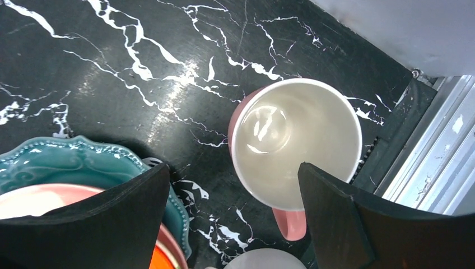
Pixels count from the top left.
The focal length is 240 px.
Is the teal plate at <67, 162> less or more of a hazard to an arm working on the right side of the view than to one on the left? Answer in JSON.
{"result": "less"}

Told to pick the object farther left in the photo, which should the robot choose: the metal rail at <448, 151> or the pink mug at <294, 140>? Answer in JSON.
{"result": "the pink mug"}

Panning a tight window horizontally from the pink mug at <294, 140> toward the metal rail at <448, 151>: is that a pan to the left or right? Answer in JSON.
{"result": "right"}

